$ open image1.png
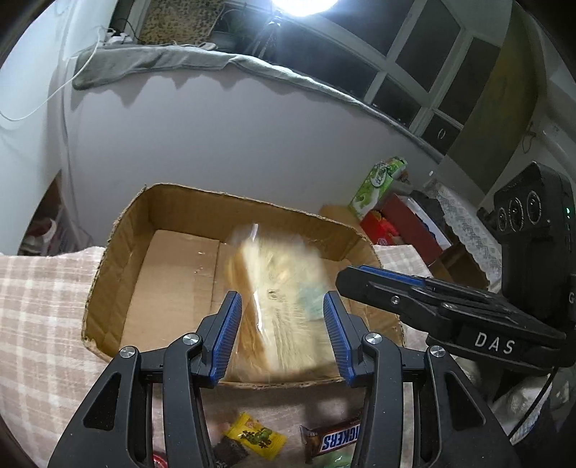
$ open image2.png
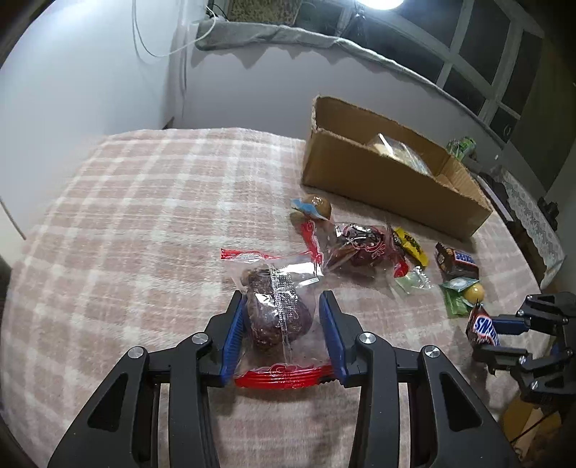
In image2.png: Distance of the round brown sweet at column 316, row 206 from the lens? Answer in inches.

6.6 in

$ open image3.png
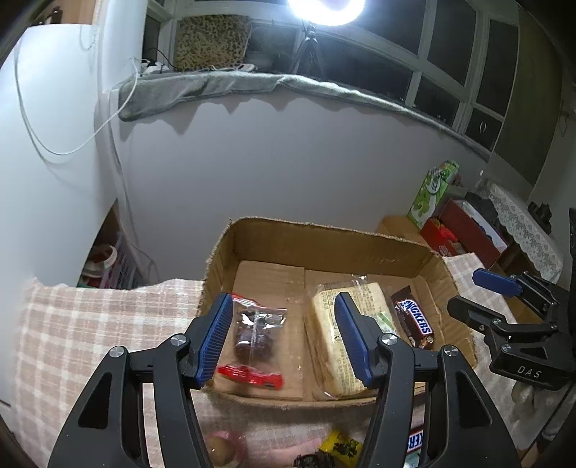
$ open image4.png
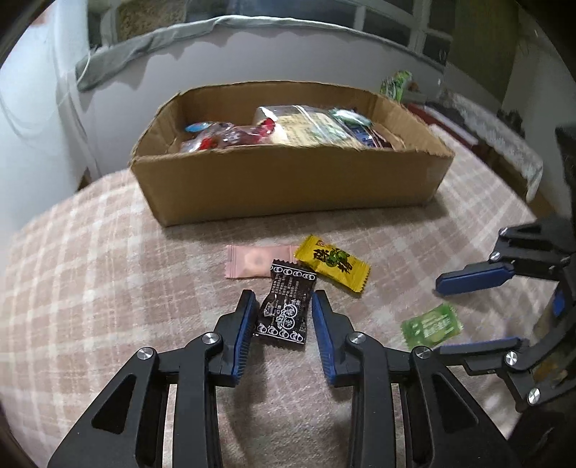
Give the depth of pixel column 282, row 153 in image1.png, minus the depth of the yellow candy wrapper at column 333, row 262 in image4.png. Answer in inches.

20.2 in

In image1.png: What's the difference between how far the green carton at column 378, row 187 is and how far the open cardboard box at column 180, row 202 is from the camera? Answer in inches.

24.1 in

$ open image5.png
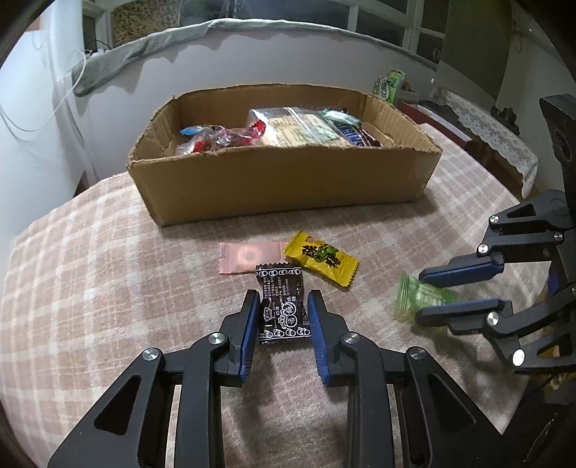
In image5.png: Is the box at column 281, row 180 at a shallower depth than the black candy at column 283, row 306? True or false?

false

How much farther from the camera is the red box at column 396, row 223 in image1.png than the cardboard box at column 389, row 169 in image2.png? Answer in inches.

24.6 in

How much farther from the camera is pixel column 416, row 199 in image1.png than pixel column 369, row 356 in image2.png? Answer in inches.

33.0 in

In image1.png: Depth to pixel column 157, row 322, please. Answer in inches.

6.4 in

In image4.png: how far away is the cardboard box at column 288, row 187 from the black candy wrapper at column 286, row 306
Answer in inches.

3.0 in

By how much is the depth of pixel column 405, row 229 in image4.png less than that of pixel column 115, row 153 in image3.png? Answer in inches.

10.5 in

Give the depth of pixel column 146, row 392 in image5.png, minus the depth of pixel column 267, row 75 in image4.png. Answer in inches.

-19.1 in

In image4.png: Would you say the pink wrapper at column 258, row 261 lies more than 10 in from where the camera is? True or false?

false

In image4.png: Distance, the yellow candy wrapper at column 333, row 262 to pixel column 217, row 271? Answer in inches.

2.9 in

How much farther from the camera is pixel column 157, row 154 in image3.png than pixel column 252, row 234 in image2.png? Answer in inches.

12.4 in

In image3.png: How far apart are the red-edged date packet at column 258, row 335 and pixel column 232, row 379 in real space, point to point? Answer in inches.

1.9 in

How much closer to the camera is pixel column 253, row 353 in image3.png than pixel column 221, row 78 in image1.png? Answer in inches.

10.0 in

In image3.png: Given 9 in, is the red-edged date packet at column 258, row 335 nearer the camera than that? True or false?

true

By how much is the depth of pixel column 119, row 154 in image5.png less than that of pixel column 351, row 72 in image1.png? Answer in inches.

25.6 in

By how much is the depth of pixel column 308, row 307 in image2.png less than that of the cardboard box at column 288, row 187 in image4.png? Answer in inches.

1.6 in

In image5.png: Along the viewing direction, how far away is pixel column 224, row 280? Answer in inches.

5.4 in

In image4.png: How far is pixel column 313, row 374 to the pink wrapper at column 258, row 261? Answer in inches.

3.1 in

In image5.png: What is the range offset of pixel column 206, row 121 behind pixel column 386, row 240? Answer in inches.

3.0 in

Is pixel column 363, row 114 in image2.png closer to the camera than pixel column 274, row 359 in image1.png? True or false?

false

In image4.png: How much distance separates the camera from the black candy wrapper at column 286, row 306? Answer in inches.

4.7 in

